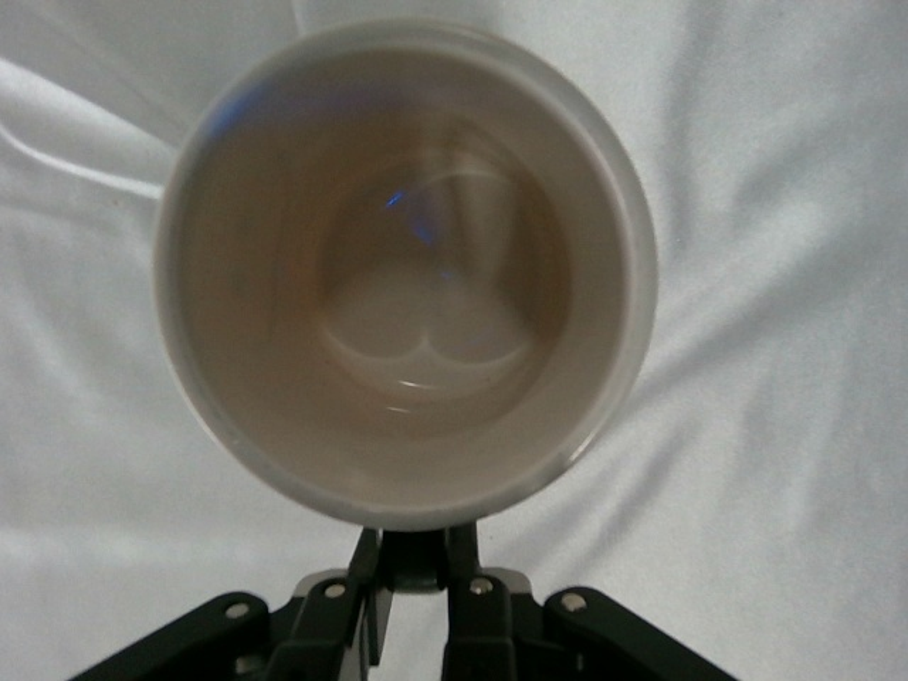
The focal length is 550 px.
Estimate the cream-white round mug located at (405, 258)'s real width, not how big it looks in the image.
A) 103 mm B) 191 mm C) 56 mm D) 30 mm
=> A
